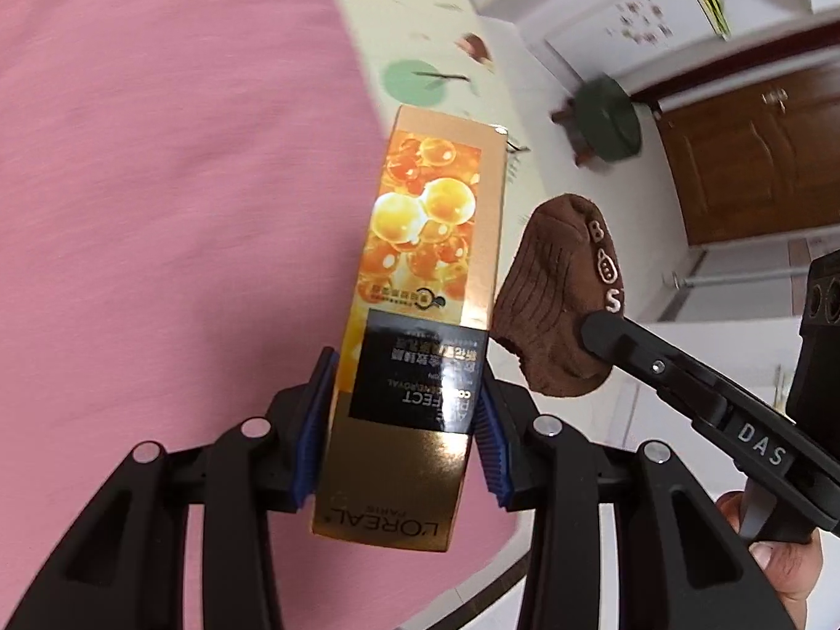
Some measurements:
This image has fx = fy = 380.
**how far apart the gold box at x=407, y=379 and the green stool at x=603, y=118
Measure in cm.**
130.3cm.

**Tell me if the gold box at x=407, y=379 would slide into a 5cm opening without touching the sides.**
Yes.

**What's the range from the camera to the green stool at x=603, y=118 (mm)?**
1081mm.

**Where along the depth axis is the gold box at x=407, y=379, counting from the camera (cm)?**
9.4cm.

